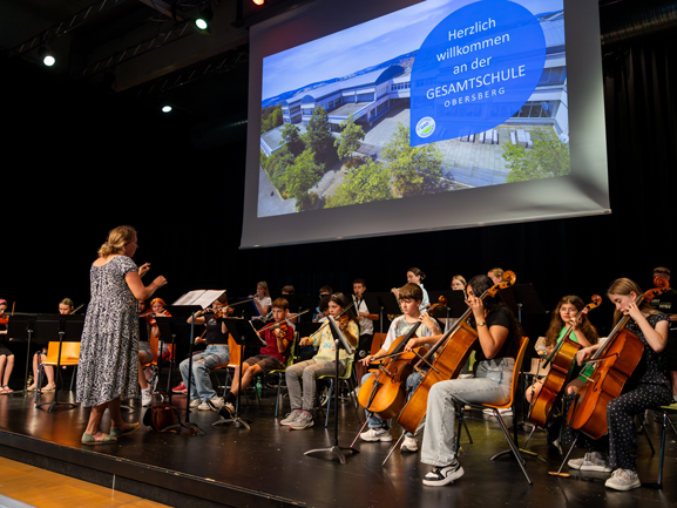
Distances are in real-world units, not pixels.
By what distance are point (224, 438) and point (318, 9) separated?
205 inches

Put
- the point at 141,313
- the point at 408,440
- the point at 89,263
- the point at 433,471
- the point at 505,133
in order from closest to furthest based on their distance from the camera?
the point at 433,471, the point at 408,440, the point at 505,133, the point at 141,313, the point at 89,263

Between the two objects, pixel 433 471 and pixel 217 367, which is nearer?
pixel 433 471

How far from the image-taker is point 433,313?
529cm

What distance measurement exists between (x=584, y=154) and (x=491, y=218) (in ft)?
3.26

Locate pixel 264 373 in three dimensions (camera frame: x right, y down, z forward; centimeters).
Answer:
(-67, 109, 489)

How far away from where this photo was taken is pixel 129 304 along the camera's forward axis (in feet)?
11.8

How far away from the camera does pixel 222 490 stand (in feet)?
8.73

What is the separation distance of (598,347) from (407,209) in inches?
111

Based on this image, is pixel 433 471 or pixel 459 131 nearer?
pixel 433 471

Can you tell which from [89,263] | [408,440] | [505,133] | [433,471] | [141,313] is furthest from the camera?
[89,263]

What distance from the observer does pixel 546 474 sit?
295cm

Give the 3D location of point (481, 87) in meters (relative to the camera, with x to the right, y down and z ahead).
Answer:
(1.39, -1.62, 5.19)

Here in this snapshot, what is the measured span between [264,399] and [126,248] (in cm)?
312

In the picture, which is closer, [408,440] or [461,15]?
[408,440]

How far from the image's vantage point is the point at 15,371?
8056mm

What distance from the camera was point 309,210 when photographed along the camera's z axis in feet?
21.1

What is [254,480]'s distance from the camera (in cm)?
275

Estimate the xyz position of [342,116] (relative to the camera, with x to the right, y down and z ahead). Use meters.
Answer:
(0.04, -1.61, 6.29)

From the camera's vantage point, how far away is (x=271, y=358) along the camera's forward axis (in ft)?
16.3

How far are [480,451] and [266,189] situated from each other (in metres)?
4.36

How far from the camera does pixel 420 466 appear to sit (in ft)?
10.2

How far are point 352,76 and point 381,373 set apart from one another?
12.9ft
